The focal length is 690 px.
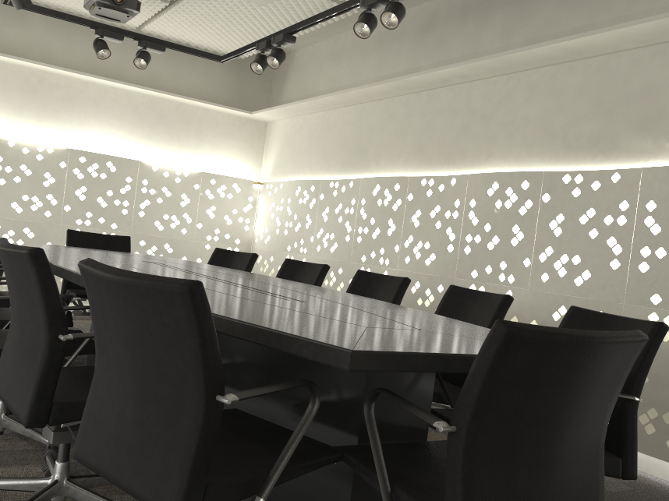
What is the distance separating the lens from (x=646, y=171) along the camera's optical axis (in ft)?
10.7

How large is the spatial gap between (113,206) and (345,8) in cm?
334

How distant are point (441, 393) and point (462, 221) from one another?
1.97 meters

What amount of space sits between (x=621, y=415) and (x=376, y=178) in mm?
3375

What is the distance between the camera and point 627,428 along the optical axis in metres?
1.89

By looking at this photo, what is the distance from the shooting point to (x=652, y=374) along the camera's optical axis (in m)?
3.12

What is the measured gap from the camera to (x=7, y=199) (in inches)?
222

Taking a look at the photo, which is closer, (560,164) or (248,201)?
(560,164)

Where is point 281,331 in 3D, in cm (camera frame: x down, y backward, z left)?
(17, -145, 11)

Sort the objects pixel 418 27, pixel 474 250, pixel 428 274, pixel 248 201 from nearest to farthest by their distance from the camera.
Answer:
1. pixel 474 250
2. pixel 428 274
3. pixel 418 27
4. pixel 248 201

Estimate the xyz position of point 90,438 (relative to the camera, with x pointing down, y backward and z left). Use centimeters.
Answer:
(40, -148, 53)

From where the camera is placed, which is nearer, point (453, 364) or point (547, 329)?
point (547, 329)

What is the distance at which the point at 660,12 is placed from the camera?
3.37 metres

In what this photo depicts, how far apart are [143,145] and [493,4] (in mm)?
3424

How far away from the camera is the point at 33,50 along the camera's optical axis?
5.80m

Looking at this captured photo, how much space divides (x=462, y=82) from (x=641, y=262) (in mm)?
1827

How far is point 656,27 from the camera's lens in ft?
10.3

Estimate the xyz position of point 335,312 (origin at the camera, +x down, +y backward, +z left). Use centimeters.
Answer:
(18, -204, 0)

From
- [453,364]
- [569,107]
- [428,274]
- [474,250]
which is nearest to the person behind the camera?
[453,364]

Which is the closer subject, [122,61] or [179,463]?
[179,463]

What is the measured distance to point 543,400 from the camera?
1.29 m

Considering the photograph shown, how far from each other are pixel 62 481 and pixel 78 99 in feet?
15.6

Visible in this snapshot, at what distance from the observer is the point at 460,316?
2789 millimetres
